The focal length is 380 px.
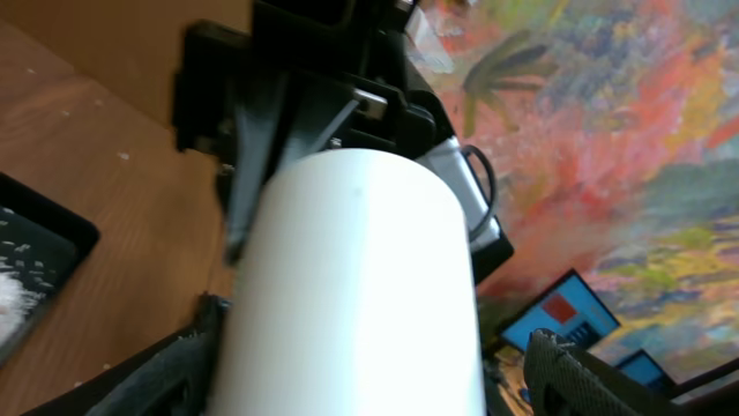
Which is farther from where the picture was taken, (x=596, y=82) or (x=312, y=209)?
(x=596, y=82)

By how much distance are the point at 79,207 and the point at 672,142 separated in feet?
4.36

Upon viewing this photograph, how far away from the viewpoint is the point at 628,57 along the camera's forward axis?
0.85 metres

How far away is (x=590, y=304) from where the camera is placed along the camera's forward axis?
123.2 cm

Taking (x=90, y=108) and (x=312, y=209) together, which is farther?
(x=90, y=108)

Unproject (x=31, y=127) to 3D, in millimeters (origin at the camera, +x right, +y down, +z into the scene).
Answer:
(-534, -128, 584)

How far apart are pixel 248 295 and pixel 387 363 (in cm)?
3.6

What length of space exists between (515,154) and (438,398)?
986 millimetres

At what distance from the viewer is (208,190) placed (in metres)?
0.84

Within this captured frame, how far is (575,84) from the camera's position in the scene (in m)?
0.88

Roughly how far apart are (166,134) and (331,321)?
0.91 meters

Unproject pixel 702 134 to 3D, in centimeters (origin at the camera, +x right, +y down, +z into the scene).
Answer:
(87.5, -19.6, 97.9)

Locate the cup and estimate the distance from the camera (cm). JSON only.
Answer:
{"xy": [359, 288], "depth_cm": 7.8}

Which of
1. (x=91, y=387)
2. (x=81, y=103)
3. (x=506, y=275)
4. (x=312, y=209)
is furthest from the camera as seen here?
(x=506, y=275)

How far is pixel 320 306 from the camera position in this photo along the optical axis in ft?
0.25

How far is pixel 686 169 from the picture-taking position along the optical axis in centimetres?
104.1

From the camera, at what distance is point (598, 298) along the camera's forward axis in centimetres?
122.5

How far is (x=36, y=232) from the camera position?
49.1cm
